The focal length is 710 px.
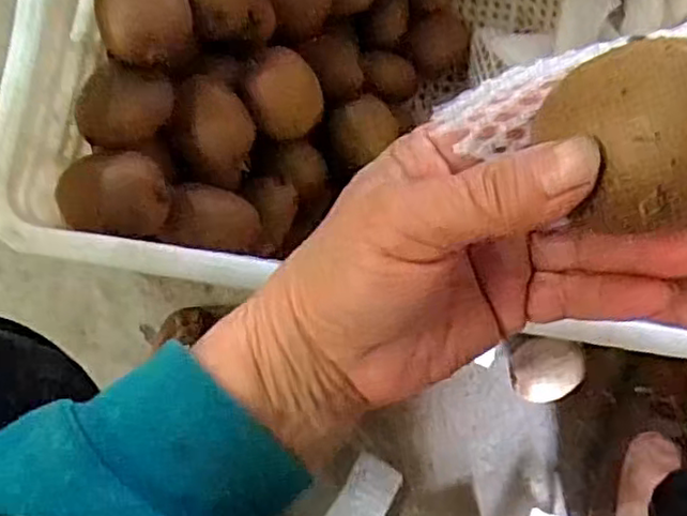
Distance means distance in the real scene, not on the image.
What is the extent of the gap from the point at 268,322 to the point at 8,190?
221 millimetres

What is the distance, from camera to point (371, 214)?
0.688 ft

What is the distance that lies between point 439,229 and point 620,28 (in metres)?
0.531

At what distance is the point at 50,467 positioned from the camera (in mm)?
219

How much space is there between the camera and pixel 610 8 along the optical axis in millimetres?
636

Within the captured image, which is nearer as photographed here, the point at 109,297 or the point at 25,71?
the point at 25,71

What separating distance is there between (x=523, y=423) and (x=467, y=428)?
0.170ft

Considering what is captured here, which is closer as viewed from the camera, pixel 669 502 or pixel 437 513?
pixel 669 502

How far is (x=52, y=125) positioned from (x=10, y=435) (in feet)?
0.809

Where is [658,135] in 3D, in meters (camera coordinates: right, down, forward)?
(0.080, -0.031, 0.181)

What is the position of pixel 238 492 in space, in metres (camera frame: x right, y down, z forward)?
(-0.034, 0.076, 0.229)

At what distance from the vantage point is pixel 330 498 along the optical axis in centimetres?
62.3

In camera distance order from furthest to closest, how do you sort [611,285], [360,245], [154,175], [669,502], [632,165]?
[669,502]
[154,175]
[611,285]
[360,245]
[632,165]

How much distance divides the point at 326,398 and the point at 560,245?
0.319 feet

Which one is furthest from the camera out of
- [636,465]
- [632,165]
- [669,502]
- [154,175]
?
[636,465]

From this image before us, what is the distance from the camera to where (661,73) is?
0.181m

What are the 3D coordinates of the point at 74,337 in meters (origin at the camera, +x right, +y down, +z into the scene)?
(-0.238, 0.070, 0.626)

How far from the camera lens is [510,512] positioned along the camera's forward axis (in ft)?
2.095

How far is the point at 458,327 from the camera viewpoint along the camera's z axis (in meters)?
0.250

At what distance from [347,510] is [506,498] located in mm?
145

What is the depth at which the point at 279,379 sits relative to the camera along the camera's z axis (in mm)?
233

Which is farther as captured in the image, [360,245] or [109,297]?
[109,297]

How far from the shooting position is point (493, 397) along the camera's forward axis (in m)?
0.642
